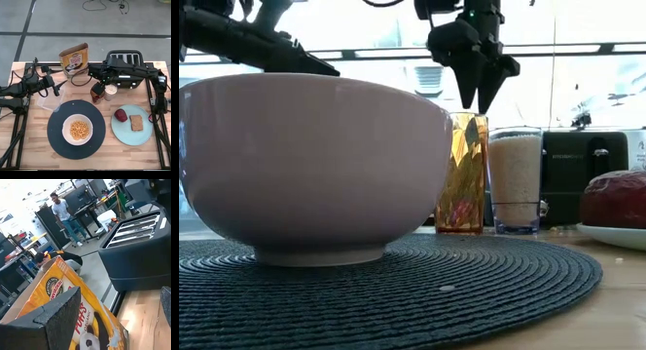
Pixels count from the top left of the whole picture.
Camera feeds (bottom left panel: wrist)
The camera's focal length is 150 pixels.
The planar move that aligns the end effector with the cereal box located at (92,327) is 1.5 inches to the left and 5.9 inches down.
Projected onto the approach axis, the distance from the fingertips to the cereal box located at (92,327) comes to 5.2 inches.
